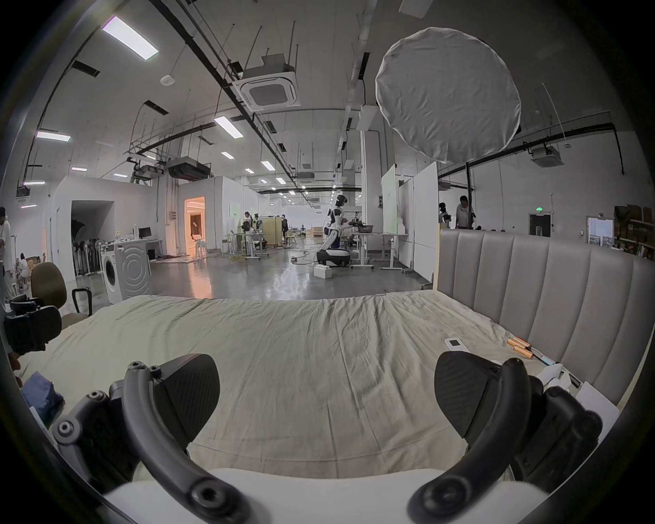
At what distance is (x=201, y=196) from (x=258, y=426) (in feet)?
26.33

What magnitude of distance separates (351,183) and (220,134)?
5.27 metres

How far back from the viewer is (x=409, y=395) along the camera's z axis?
339 mm

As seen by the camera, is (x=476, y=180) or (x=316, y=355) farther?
(x=476, y=180)

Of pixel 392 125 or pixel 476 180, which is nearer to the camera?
pixel 392 125

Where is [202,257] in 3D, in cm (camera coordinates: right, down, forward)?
(-424.1, -16.5, 568.4)

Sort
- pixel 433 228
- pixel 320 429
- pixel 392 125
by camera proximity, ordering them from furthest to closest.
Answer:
pixel 433 228, pixel 392 125, pixel 320 429

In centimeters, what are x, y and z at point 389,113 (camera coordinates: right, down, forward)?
(36.8, -89.2, 90.0)

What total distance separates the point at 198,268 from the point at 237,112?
4161 millimetres

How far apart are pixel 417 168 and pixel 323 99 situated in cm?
404.7

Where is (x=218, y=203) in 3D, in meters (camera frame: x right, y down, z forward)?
(-4.013, -2.153, 6.215)

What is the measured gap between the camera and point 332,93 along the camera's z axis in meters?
4.23

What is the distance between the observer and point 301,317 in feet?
2.52

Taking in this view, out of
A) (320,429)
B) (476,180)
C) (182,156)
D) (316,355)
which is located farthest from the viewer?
(476,180)

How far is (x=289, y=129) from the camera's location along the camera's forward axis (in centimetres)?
597.3

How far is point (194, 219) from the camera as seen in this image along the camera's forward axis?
645.7 centimetres

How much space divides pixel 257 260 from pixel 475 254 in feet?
17.07

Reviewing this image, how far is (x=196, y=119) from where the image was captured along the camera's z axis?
3977 mm

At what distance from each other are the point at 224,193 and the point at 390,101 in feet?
23.15

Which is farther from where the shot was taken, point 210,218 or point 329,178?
point 329,178

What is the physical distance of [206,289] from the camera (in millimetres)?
2700

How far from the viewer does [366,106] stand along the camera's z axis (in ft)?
10.30

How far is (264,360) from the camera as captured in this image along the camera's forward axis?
48.4cm
